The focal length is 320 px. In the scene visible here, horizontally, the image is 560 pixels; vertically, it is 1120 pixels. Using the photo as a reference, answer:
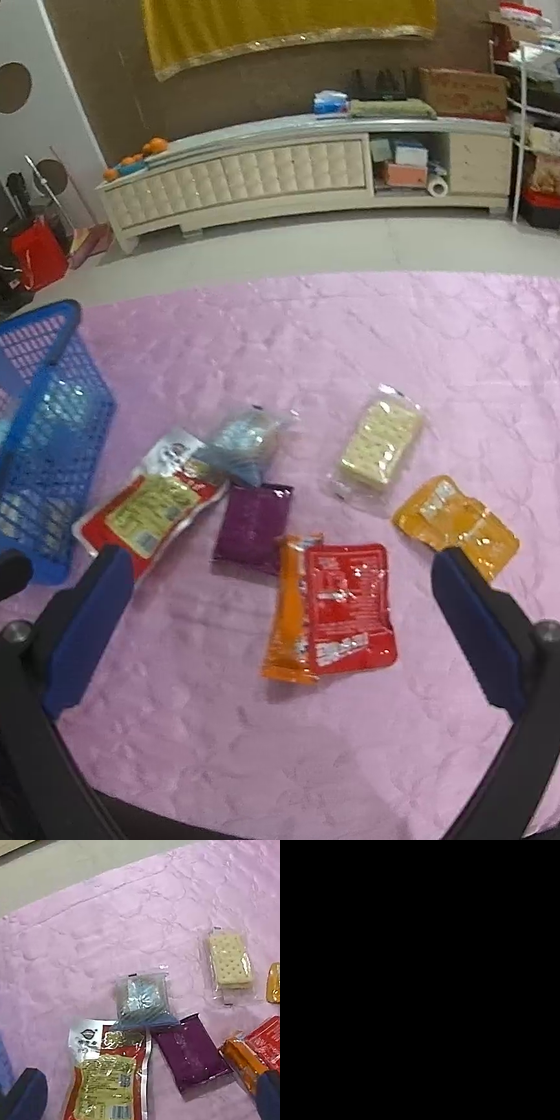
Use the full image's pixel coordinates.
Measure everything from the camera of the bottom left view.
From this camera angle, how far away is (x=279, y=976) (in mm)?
343

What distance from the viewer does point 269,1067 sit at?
27.2 centimetres

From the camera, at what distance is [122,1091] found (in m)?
0.282

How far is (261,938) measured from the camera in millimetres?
384

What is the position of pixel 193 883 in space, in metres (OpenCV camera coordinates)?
(0.079, -0.145, 0.462)

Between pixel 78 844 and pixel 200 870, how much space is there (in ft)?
3.727

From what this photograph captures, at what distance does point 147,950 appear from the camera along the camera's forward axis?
15.43 inches

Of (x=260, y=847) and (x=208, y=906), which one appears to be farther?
(x=260, y=847)

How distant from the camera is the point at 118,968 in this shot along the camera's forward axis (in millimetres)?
380

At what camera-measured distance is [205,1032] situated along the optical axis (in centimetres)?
31.1

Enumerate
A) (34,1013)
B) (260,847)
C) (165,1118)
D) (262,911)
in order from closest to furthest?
(165,1118), (34,1013), (262,911), (260,847)

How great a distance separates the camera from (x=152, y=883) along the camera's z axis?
18.57 inches

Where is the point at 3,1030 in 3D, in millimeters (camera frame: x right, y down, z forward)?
(-157, 58, 343)

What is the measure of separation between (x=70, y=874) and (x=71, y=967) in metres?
1.021

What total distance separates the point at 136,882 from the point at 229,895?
14.2cm

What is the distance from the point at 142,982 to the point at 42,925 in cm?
19.6

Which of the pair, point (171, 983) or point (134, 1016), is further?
point (171, 983)
